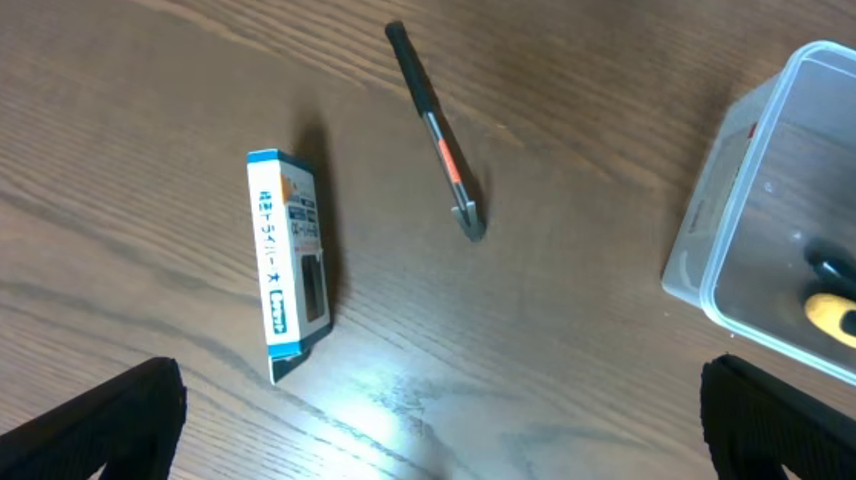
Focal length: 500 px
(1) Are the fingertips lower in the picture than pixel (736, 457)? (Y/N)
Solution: N.
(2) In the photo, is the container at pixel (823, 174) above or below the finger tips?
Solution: The container at pixel (823, 174) appears above the finger tips in the photo.
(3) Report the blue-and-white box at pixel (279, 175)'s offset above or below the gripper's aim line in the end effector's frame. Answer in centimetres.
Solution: The TCP, moving up or down in the gripper's own frame to center on the blue-and-white box at pixel (279, 175), needs to go 5.2 centimetres down.
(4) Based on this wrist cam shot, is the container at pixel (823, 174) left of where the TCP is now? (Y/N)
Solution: N
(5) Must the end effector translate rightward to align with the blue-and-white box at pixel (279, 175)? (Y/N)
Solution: N
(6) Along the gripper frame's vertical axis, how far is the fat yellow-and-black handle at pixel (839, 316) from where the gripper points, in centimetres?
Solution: The up/down offset of the fat yellow-and-black handle at pixel (839, 316) from the tool axis, in gripper coordinates, is 15.4 centimetres down.
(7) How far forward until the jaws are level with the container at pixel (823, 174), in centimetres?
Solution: About 29.4 centimetres.
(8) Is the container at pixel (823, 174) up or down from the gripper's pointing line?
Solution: In the gripper's own frame, the vertical direction toward the container at pixel (823, 174) is down.
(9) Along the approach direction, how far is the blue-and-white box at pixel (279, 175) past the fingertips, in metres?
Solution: About 0.225 metres.
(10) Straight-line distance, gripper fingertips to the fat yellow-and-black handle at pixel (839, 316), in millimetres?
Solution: The fingertips are 379 millimetres from the fat yellow-and-black handle at pixel (839, 316).
